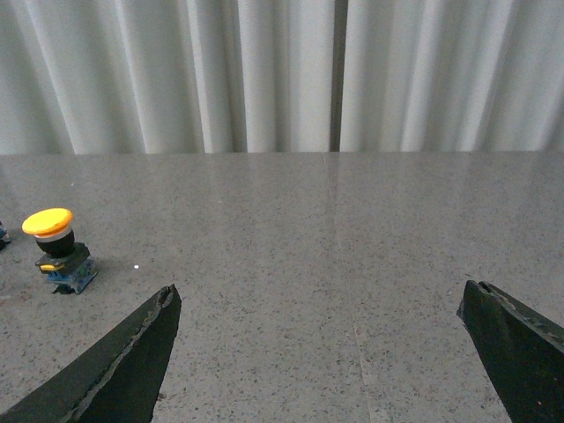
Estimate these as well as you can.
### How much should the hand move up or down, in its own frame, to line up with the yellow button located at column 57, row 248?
Down: 10.8cm

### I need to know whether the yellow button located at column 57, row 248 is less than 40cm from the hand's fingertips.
Yes

